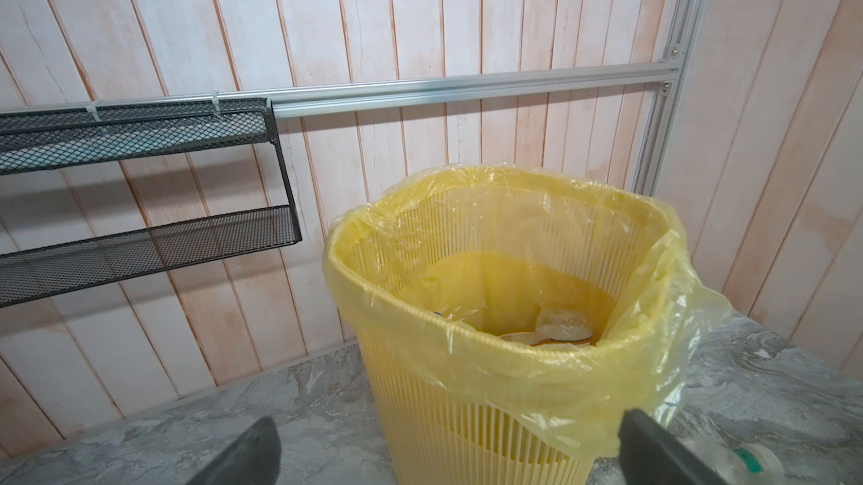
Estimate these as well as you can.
Euclidean distance to the yellow lattice bin @ [478, 247] from fingertips: 33.8 centimeters
the bottle @ [749, 467] offset above or below gripper aim (wrist camera): Down 28.0 centimeters
remaining end effector advance to the bottle @ [749, 467]: 15.5 centimeters
